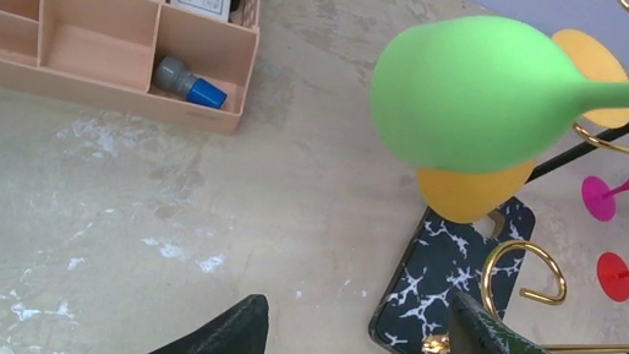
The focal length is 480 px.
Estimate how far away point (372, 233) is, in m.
0.528
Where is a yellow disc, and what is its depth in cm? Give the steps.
Position in the image: (460, 197)
Edge pixels: (425, 197), (518, 190)
Size in pixels = √((518 − 425)² + (197 − 190)²) = 93 px
Real size ≈ 7.9 cm
Depth = focal length × real size / size in pixels = 480 × 7.9 / 93 = 40.8 cm
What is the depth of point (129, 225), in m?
0.413
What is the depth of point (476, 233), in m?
0.575
